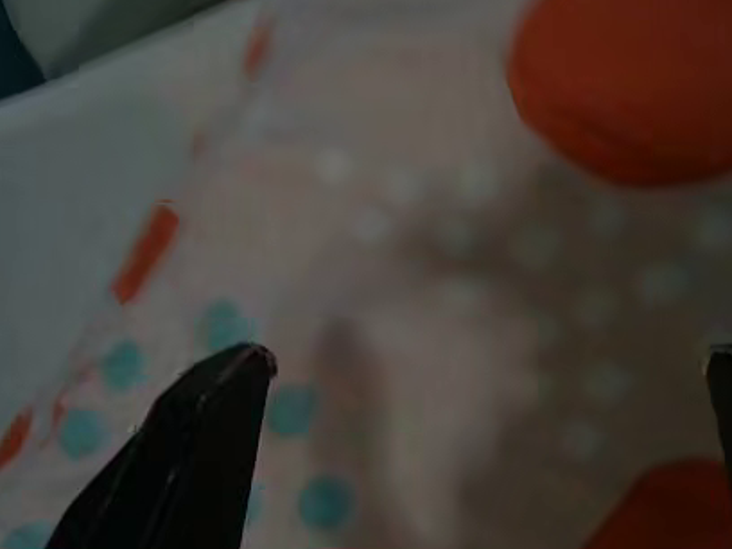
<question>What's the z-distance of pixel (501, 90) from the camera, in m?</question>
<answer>The camera is 0.169 m from pixel (501, 90).</answer>
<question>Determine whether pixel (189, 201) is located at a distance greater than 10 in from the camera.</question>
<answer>No.</answer>
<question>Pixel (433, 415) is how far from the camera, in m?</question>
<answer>0.170 m or so.</answer>
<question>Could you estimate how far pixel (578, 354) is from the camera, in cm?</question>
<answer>Approximately 16.4 cm.</answer>
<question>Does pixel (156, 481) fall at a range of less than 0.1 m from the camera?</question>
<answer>Yes.</answer>
